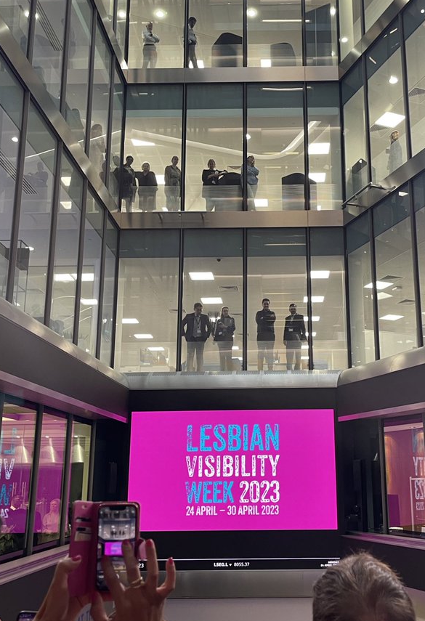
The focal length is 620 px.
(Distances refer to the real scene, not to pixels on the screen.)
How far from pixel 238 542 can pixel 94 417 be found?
11.5 ft

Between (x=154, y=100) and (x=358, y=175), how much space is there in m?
5.24

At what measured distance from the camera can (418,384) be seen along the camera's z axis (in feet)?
31.7

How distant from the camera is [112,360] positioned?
12.6 meters

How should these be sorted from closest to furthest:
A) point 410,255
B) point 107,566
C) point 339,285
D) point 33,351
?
point 107,566 < point 33,351 < point 410,255 < point 339,285

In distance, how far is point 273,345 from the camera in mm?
12897

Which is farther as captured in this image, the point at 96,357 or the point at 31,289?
the point at 96,357

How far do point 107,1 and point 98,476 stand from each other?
381 inches

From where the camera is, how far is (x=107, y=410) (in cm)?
1077

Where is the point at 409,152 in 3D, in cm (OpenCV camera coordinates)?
(360, -289, 1112)

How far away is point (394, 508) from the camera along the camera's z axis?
10585mm

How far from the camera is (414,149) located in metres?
11.0

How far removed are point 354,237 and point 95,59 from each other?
6.31 meters

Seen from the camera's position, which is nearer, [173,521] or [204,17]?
[173,521]

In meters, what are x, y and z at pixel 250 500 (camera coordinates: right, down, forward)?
(0.70, 3.50, 11.34)

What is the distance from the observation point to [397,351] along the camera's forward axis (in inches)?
433

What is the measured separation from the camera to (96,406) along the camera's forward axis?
33.5 feet

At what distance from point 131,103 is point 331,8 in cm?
531

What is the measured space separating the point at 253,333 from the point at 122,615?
39.3 feet

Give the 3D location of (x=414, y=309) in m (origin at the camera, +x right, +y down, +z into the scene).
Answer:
(3.51, -0.02, 10.54)

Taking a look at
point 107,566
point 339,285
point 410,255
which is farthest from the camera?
point 339,285

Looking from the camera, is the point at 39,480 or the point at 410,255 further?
the point at 410,255

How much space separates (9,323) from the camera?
7.03 metres
